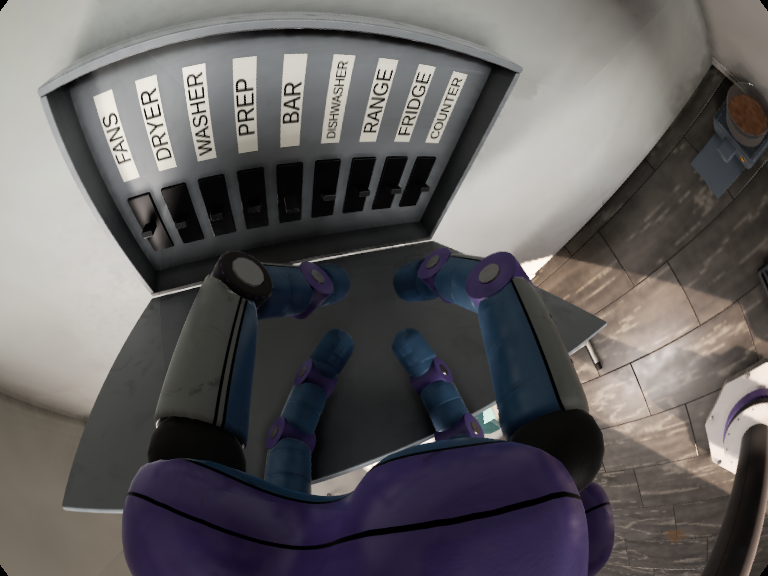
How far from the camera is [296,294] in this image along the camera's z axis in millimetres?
110

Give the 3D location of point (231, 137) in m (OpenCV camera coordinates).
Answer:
(-0.174, -0.172, 0.262)

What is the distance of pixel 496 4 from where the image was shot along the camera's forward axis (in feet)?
0.714

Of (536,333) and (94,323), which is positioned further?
(94,323)

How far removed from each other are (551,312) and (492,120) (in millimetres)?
263

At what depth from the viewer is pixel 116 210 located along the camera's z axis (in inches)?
9.51

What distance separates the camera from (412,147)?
384mm

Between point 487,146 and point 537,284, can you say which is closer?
point 487,146

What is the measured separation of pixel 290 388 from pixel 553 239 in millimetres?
1224

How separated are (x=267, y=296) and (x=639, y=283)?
137.1 centimetres

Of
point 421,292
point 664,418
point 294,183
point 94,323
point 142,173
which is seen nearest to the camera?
point 421,292

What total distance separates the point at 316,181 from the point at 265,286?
319 mm

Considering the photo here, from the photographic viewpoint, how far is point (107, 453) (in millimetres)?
111

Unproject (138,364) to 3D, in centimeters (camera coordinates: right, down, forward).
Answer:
(-25.0, 7.8, 20.7)

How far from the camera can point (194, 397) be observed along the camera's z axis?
0.048 m

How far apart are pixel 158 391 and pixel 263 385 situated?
4.02 inches

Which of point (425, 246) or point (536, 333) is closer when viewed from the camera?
point (536, 333)

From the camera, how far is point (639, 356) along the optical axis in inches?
35.27

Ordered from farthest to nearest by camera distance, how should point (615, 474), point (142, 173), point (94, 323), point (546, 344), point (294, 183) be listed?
point (615, 474) > point (94, 323) > point (294, 183) > point (142, 173) > point (546, 344)

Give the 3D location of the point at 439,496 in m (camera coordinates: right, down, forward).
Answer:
(0.006, 0.022, 0.024)

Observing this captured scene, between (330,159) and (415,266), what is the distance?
0.905ft

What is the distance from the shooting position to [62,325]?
0.353 metres

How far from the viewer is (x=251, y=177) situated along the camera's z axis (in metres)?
0.317
